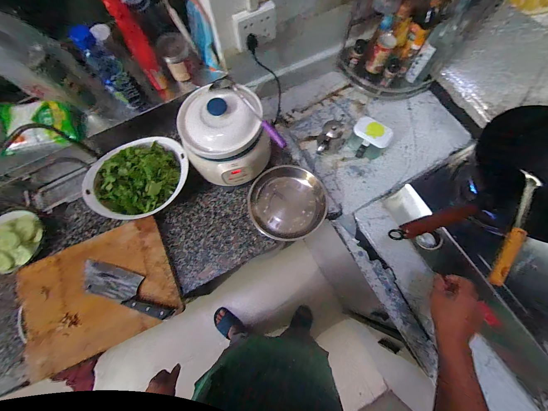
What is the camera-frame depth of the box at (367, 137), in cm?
76.5
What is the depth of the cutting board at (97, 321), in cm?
65.2
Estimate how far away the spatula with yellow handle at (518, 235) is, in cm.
47.1
